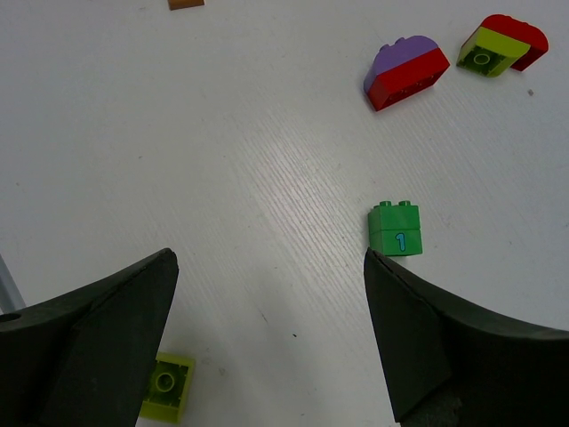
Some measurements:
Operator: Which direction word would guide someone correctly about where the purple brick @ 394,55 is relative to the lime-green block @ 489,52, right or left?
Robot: left
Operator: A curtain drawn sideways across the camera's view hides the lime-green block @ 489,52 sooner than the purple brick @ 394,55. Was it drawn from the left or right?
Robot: right
